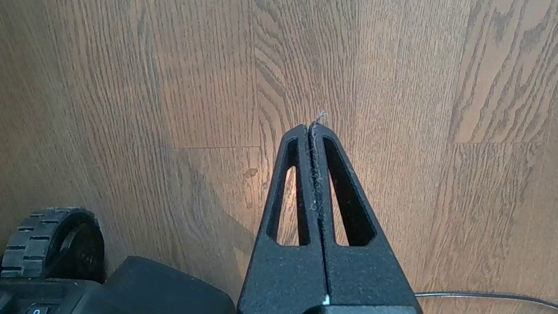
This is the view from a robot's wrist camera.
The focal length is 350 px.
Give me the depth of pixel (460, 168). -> About 46.8 cm.
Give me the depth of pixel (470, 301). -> About 56.3 cm.
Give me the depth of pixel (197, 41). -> About 41.9 cm.
